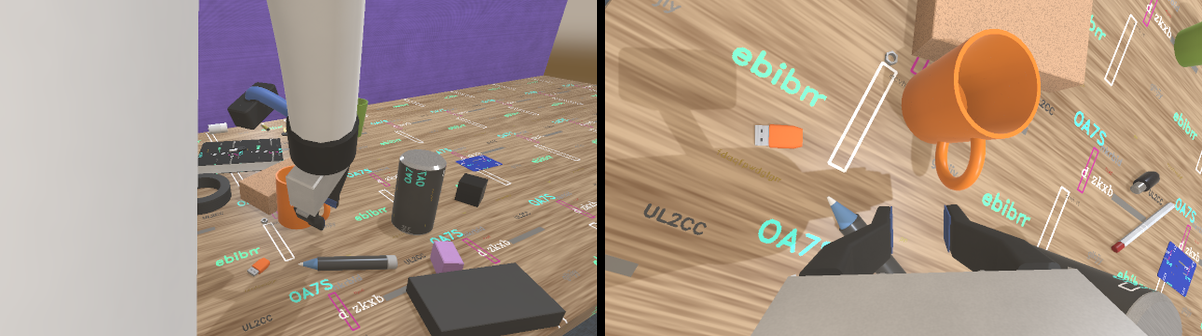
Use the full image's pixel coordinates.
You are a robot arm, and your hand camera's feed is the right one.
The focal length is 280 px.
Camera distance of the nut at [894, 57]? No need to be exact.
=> I'd estimate 0.23 m.
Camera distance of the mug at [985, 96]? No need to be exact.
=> I'd estimate 0.23 m.
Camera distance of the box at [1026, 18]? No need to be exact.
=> I'd estimate 0.23 m.
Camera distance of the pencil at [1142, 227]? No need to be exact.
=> I'd estimate 0.36 m.
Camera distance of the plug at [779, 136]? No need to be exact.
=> I'd estimate 0.19 m.
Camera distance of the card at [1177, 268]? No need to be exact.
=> I'd estimate 0.40 m.
